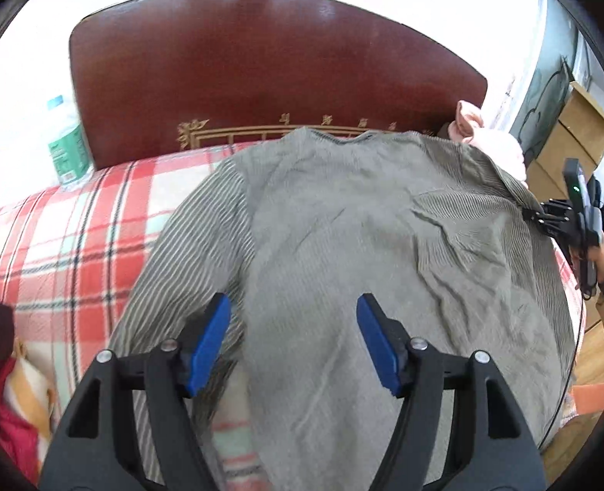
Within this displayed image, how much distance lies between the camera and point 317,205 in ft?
0.774

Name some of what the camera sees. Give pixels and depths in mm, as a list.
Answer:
- grey striped sweater (359,235): 223 mm

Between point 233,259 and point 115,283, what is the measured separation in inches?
4.64

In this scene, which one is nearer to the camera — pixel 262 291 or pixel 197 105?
pixel 262 291

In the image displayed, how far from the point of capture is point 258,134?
0.336 meters

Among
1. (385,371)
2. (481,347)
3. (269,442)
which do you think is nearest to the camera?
(385,371)

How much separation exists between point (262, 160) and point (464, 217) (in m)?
0.274

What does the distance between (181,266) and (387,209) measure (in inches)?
8.44

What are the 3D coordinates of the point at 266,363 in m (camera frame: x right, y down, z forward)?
(-0.024, 0.081, 0.146)

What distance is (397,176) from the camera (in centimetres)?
29.3

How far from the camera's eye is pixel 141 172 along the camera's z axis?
25.8 cm

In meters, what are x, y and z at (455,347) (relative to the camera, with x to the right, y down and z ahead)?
(0.139, 0.092, 0.164)

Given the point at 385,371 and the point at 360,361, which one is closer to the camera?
the point at 385,371

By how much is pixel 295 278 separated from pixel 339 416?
111 mm

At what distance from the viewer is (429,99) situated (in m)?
0.365

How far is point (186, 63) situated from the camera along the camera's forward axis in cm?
21.4

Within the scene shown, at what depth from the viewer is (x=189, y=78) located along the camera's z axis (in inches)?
9.14

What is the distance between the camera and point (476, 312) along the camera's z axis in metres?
0.182
